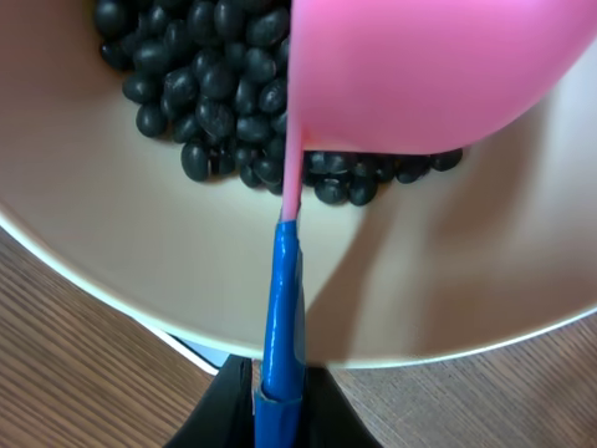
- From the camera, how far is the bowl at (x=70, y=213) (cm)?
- I'd say 8.6cm.
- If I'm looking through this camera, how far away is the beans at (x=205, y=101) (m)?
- Estimated at 0.108m.
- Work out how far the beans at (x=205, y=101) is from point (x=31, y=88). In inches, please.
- Looks like 1.6in.
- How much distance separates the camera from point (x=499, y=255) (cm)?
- It's roughly 9.8cm from the lens.
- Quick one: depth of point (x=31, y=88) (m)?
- 0.089m.
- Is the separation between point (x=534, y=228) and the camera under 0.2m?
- yes
